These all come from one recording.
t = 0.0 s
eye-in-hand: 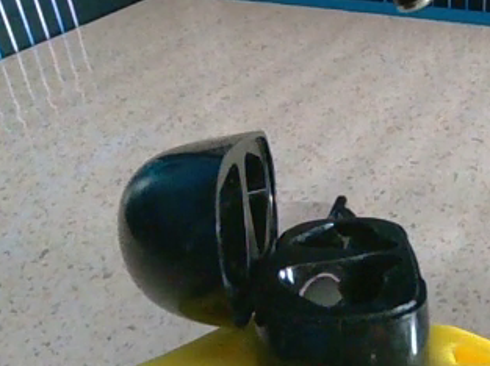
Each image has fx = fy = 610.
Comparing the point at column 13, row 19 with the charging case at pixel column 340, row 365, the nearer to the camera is the charging case at pixel column 340, row 365.
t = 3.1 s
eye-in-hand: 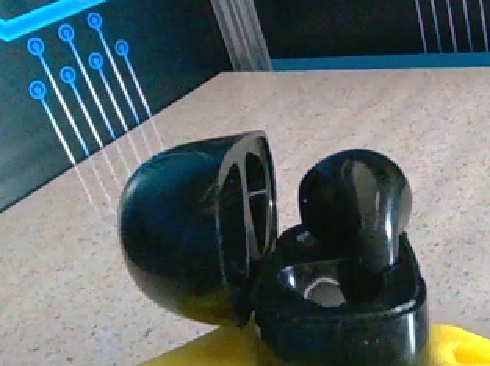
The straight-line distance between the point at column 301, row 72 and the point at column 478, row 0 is 21.9 centimetres.
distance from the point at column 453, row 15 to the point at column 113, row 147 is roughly 39.2 centimetres
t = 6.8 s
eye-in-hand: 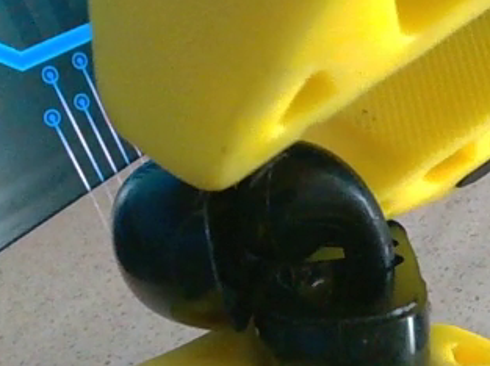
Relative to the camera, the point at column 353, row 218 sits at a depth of 6.8 centimetres.
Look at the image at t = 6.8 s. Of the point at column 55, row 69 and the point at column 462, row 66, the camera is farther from the point at column 55, row 69.
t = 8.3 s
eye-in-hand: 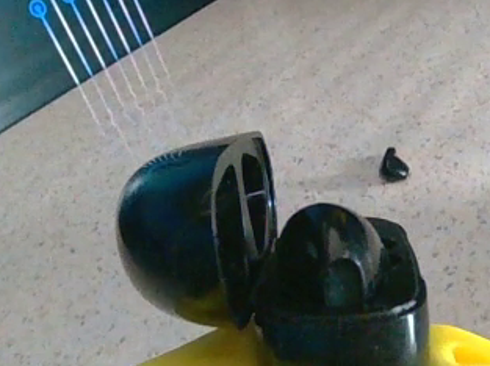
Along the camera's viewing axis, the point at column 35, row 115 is 63.2 centimetres out.
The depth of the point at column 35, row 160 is 53.4 centimetres.
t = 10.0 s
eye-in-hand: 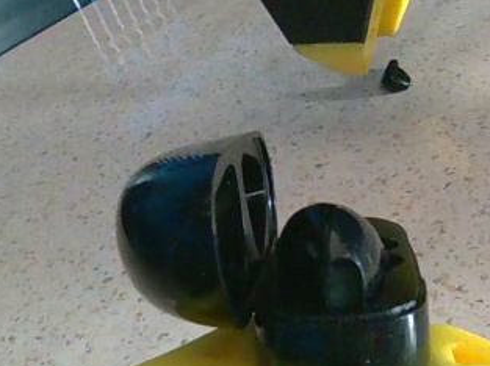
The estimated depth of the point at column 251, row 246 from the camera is 8.2 centimetres.
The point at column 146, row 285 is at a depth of 7.1 centimetres.
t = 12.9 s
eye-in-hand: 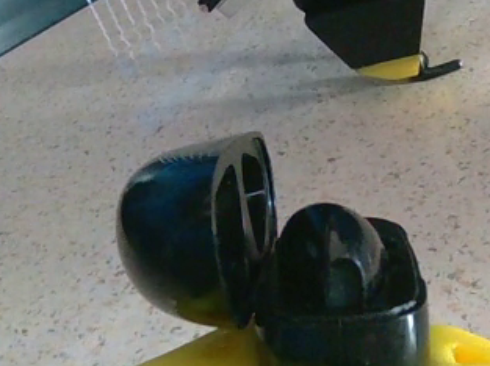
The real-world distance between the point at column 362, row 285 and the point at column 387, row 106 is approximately 26.9 centimetres.
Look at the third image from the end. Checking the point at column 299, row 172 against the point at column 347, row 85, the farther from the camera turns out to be the point at column 347, row 85.
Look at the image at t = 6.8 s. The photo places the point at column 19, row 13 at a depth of 61.2 centimetres.
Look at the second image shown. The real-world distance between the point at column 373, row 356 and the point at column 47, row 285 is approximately 43.9 centimetres.
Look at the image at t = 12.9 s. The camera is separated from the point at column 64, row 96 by 47.6 centimetres.
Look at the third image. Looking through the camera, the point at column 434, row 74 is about 8.8 centimetres away.
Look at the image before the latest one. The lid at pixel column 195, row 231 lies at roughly 6.7 centimetres from the camera.
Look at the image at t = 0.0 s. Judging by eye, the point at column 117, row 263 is 32.0 centimetres from the camera.
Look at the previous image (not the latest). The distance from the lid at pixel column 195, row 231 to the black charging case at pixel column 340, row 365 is 2.0 centimetres.
